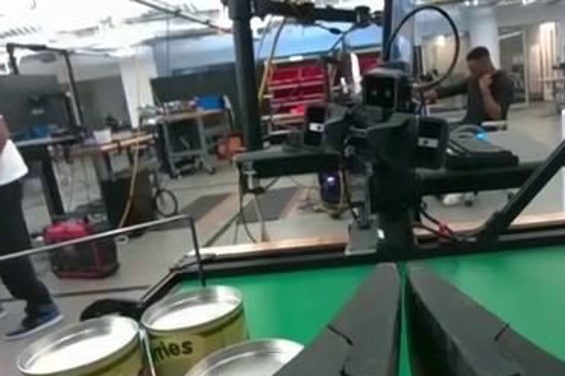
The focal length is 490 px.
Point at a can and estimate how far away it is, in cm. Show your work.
Position in the image: (195, 323)
Opposite edges: (149, 346), (245, 322)
Apparent size = √((245 - 149)² + (346 - 322)²) = 99 px
True size ≈ 6.1 cm
Distance from the camera = focal length × true size / apparent size = 490 × 6.1 / 99 = 30.2 cm
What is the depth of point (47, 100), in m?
3.891
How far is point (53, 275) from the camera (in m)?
3.580
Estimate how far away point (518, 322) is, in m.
0.547
